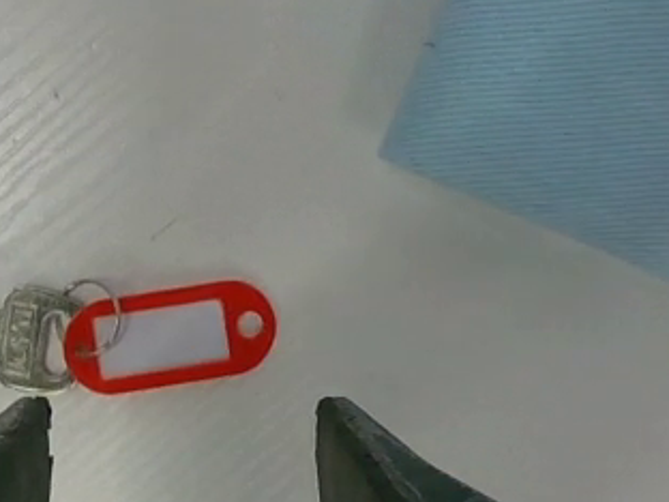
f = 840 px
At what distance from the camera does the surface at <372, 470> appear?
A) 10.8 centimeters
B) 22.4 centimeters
A)

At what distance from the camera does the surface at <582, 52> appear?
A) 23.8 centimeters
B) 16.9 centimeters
B)

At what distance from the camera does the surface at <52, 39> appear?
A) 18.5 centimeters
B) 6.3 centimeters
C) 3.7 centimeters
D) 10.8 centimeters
A)

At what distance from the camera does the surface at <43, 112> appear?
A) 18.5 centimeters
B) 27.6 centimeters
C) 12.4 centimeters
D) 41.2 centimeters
A)

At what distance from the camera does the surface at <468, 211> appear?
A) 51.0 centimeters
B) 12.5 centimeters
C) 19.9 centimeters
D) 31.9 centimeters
C)

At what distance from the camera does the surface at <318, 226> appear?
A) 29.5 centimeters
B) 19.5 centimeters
B)

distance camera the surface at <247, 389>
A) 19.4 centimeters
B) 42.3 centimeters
A)

